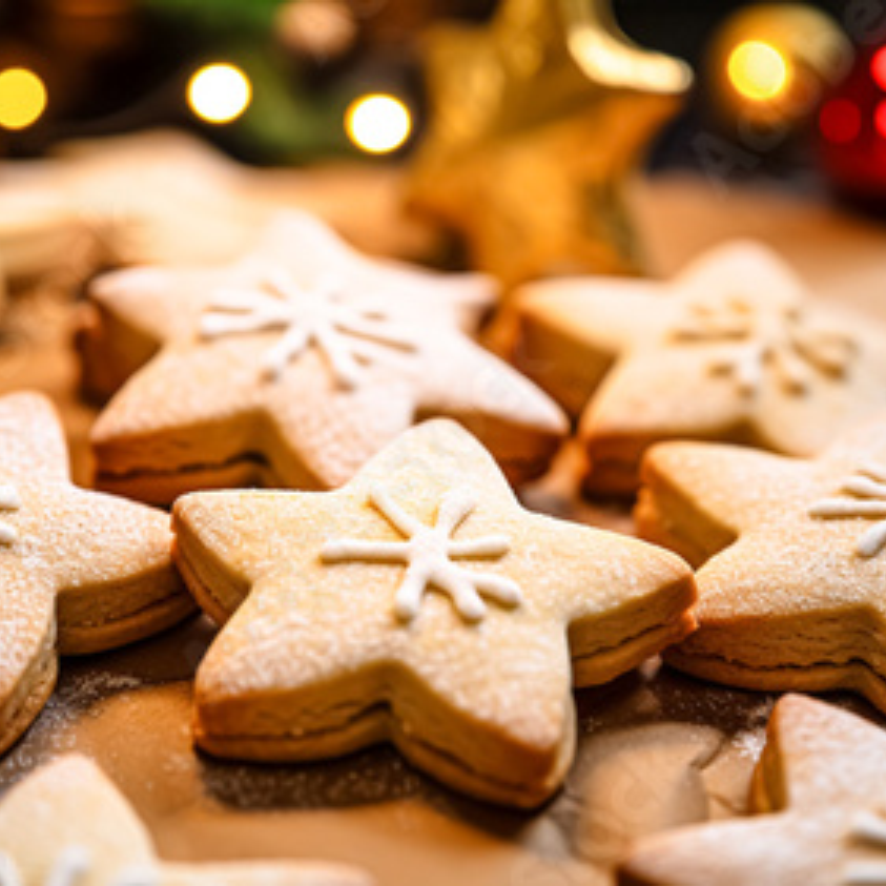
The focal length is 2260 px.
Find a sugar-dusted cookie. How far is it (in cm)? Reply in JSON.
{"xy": [414, 616], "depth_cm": 30.4}
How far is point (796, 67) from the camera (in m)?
0.470
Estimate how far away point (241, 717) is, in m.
0.301
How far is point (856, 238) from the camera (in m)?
0.462
